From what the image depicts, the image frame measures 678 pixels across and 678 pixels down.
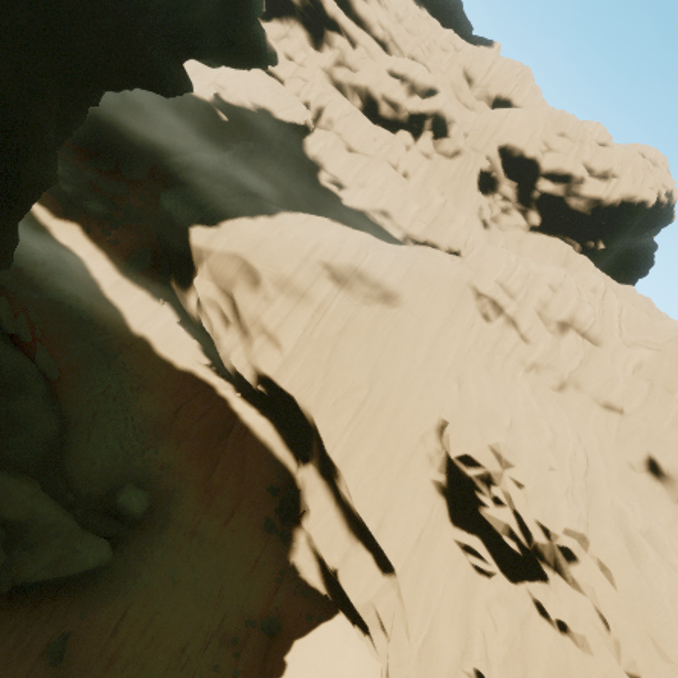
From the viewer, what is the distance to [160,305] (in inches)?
1112

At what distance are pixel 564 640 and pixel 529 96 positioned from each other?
45.0m

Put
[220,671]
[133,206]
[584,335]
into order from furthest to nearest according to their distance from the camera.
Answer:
[133,206]
[584,335]
[220,671]

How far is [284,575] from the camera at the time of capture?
20.3 metres

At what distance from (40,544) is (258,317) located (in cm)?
1374

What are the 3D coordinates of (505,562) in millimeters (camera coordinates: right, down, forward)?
(6716, 9066, 19073)

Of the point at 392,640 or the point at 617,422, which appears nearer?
the point at 392,640

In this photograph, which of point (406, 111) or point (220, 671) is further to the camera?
point (406, 111)

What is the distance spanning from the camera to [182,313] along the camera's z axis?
2831cm

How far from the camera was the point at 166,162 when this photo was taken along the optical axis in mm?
34619

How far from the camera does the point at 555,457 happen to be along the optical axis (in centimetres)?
2001

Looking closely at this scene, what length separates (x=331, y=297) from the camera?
82.6 feet

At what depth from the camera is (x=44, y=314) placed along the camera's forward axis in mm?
21573

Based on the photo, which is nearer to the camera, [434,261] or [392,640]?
[392,640]

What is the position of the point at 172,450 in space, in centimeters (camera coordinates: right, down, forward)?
(-741, 501, 2175)

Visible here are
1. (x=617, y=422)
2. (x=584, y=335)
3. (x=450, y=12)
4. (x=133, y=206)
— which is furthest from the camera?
(x=450, y=12)

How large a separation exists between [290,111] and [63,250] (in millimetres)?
15028

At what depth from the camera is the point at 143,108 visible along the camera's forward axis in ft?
100

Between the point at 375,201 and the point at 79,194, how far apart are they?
17828 mm

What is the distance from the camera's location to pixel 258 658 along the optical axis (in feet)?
58.1

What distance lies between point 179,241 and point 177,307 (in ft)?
12.1

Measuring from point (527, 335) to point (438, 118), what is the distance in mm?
18605

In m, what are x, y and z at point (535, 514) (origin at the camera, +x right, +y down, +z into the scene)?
(7.47, 6.67, 17.99)
